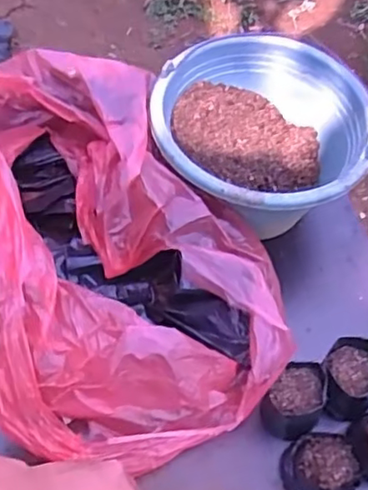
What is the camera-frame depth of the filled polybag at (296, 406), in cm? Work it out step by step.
Edges: (291, 362), (291, 441)
Physical span across the view ≈ 8.2 cm
Apparent span = 441 − 362 = 79 px
Focal length ≈ 600 px
Depth = focal length × physical span ÷ apparent span = 600 × 8.2 ÷ 79 = 62.3 cm
